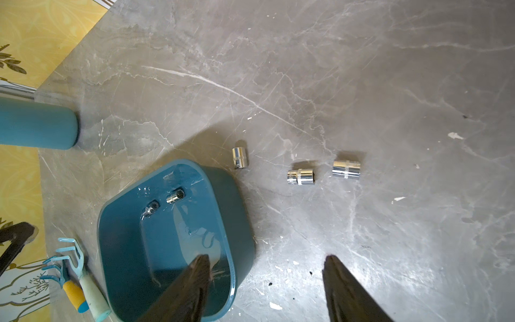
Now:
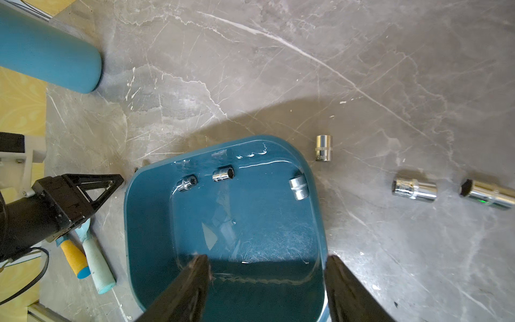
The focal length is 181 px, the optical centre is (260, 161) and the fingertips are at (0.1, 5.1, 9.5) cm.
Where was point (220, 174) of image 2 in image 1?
[171, 196]
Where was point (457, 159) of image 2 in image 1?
[329, 146]
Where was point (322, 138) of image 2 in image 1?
[236, 150]
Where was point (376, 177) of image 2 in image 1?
[280, 173]
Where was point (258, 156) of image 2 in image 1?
[195, 174]
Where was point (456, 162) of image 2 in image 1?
[329, 149]
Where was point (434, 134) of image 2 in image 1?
[311, 130]
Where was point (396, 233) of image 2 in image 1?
[301, 214]
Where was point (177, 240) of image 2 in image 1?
[150, 260]
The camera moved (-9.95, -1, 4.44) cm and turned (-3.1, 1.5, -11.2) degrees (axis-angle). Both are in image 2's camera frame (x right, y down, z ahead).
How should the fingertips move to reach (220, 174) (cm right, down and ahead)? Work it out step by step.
Same point in image 1: (171, 196)
Lens distortion: small
With the camera's turn undone = (171, 196) rotated by (3.1, -1.5, 11.2) degrees = (161, 168)
Shift in x = 161 - 220 = -59 px
Pixels from centre = 161 - 260 = -99 px
Depth = (focal length · move right - pixels from centre · move ahead) / shift = (181 · (-9.95) - (-99) · 4.44) / (-59) = (-1800.95 - (-439.56)) / (-59) = -1361.39 / (-59) = 23.1 cm
Right of the camera ≈ -5.1 cm
Down from the camera ≈ 1.5 cm
From the fingertips = (right, down, depth) - fingertips = (-5.1, 1.5, 23.1) - (0.1, 5.1, 9.5) = (-5.2, -3.6, 13.6) cm
Between the fingers? no
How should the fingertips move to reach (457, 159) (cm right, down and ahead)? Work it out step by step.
Same point in image 1: (329, 146)
Lens distortion: small
With the camera's turn undone = (329, 146) rotated by (3.1, -1.5, 11.2) degrees = (326, 150)
Shift in x = 326 - 457 = -131 px
Pixels from centre = 326 - 260 = 66 px
Depth = (focal length · move right - pixels from centre · move ahead) / shift = (181 · (-9.95) - 66 · 4.44) / (-131) = (-1800.95 - 293.04) / (-131) = -2093.99 / (-131) = 16.0 cm
Right of the camera = (x - centre x) · depth / focal length = (457 - 260) · 16.0 / 181 = 17.4 cm
Down from the camera = (y - centre y) · depth / focal length = (159 - 161) · 16.0 / 181 = -0.2 cm
From the fingertips = (right, down, depth) - fingertips = (17.4, -0.2, 16.0) - (0.1, 5.1, 9.5) = (17.3, -5.3, 6.5) cm
Between the fingers? no
